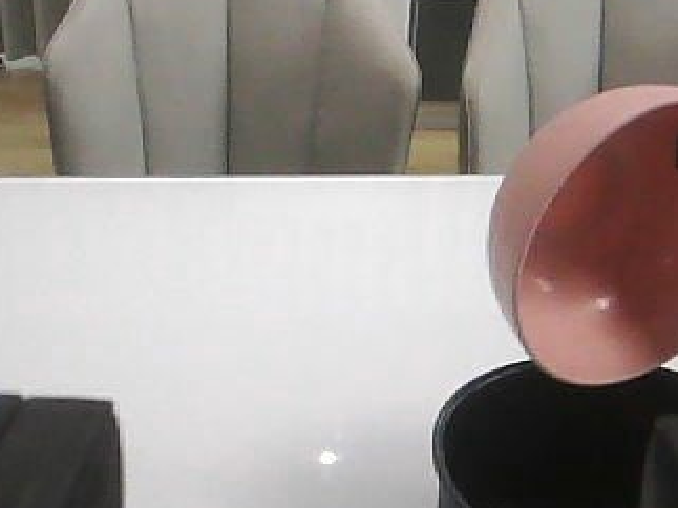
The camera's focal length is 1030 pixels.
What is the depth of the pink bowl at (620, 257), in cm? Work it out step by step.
Physical size ~ 12.4 cm
Edge pixels: (610, 380), (641, 86)
Size in pixels = sqrt((641 - 610)**2 + (380 - 86)**2) = 296 px
Distance = focal length * physical size / size in pixels = 1030 * 12.4 / 296 = 43.1 cm
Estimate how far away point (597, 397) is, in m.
0.52
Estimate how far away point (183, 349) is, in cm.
67.8
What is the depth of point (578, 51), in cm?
147.0
